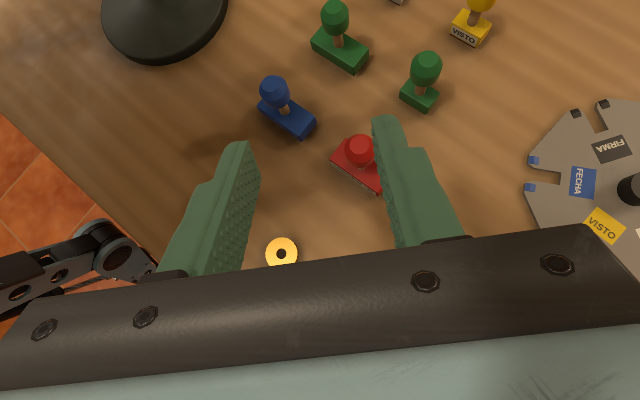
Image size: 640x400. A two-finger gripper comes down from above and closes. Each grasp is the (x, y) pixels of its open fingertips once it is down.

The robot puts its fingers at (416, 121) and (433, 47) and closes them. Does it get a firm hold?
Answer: Yes

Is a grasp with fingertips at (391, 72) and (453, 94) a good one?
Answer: Yes

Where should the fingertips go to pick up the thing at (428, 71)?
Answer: [[394, 78], [450, 88]]

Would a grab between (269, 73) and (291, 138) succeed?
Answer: Yes

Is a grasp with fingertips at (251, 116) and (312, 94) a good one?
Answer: Yes

